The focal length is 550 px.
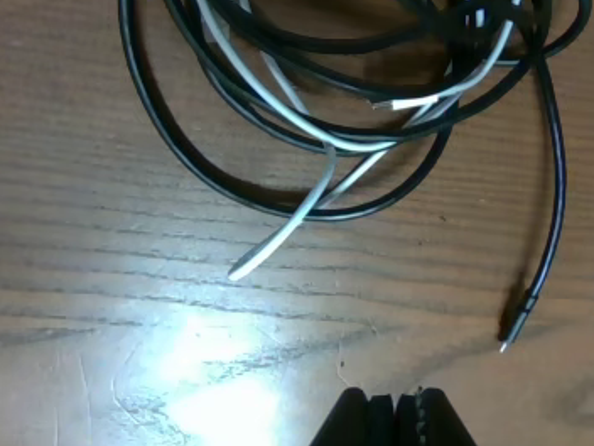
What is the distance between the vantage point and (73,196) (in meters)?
0.203

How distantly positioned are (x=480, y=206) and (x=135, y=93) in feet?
0.447

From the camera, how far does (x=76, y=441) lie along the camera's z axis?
0.746ft

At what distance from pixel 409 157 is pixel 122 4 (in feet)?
0.362

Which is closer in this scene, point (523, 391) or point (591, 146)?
point (591, 146)

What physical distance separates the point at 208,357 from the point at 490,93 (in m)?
0.148

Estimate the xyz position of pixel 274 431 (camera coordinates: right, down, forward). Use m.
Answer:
(-0.009, 0.088, 0.236)

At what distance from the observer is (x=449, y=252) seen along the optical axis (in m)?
0.223

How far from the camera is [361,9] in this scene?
7.70 inches

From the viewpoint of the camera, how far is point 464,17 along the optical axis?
18.6 centimetres

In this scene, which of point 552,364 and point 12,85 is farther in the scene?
point 552,364

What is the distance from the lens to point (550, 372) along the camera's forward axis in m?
0.245

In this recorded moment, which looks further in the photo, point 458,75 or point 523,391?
point 523,391

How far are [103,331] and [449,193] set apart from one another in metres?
0.142

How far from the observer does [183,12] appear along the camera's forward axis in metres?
0.178

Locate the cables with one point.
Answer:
(355, 90)

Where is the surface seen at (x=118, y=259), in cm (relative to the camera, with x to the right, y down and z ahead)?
(-6.2, 1.3, 21.1)

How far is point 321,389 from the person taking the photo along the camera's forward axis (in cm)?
23.3
